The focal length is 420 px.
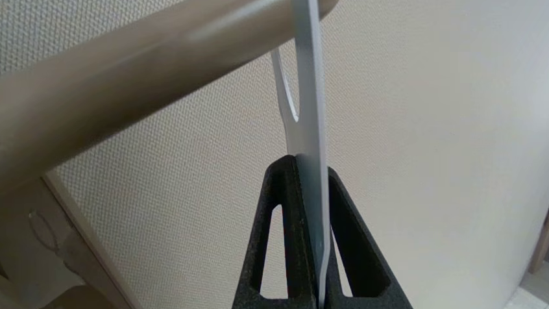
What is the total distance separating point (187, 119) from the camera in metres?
0.266

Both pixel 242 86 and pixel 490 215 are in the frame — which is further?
pixel 490 215

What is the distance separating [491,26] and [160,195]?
41.8cm

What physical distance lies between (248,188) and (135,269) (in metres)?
0.100

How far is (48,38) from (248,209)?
0.183 m

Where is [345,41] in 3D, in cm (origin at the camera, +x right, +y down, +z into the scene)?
(5.6, -8.7, 33.8)

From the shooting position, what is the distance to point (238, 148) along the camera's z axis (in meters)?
0.301

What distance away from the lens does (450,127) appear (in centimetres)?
50.5

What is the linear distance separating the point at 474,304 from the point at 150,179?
82.3 centimetres

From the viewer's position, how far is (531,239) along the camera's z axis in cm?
98.7

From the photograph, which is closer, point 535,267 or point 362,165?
point 362,165

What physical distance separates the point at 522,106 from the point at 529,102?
0.024m

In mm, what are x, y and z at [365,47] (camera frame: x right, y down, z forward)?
(76, -87, 356)

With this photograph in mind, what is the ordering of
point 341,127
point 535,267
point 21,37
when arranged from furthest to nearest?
point 535,267 → point 341,127 → point 21,37

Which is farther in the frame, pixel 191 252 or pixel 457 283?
pixel 457 283

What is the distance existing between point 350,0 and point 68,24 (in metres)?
0.203

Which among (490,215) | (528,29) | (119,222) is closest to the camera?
(119,222)

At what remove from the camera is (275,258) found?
31.4 cm

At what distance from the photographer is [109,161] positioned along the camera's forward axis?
241 millimetres

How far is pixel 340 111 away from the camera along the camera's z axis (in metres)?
0.361

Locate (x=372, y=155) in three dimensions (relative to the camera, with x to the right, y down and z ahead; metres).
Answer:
(0.096, 0.002, 0.416)

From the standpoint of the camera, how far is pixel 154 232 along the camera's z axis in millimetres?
279

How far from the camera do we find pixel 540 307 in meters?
1.031
